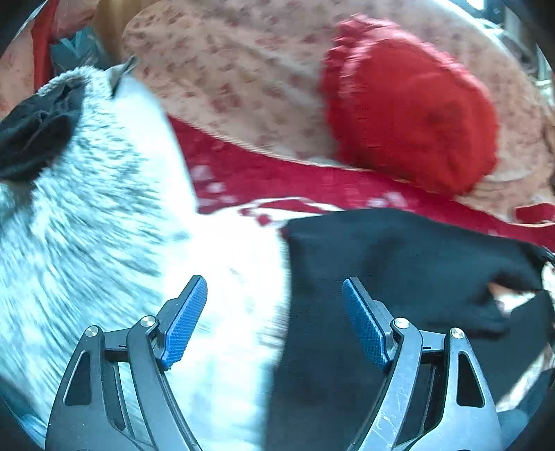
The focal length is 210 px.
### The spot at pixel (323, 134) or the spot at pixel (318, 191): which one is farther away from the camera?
The spot at pixel (323, 134)

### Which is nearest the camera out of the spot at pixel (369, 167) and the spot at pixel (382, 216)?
The spot at pixel (382, 216)

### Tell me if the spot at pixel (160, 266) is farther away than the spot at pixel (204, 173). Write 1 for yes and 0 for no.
0

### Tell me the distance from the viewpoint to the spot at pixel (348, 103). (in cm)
Approx. 27.7 centimetres

